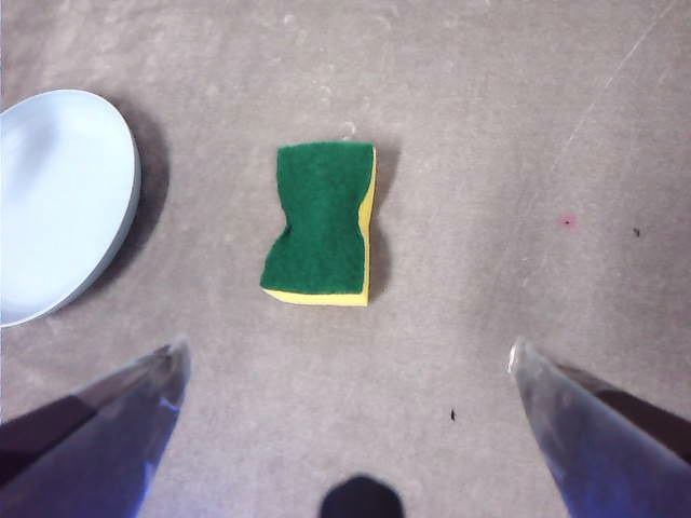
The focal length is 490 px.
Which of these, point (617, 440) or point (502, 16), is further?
point (502, 16)

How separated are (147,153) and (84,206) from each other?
2.55 inches

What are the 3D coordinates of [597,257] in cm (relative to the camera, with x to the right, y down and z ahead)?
(14.1, 0.0, 28.4)

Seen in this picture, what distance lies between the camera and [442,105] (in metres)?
0.340

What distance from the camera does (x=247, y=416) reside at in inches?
12.31

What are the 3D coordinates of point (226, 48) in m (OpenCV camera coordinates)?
(-0.107, -0.176, 0.409)

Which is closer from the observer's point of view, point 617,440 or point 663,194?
point 617,440

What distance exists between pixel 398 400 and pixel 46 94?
14.97 inches

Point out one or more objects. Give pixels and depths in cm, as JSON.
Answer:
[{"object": "sponge", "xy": [321, 223], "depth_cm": 30.1}]

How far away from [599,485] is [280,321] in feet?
0.857

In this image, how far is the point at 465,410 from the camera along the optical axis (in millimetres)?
280

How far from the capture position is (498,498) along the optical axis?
263 mm

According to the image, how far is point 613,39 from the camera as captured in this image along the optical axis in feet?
1.050

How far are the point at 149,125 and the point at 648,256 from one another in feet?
1.236

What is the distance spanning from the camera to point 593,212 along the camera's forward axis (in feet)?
0.958

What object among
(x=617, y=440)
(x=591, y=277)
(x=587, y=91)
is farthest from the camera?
(x=587, y=91)

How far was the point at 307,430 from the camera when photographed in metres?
0.300

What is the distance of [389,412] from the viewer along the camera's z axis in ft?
0.953
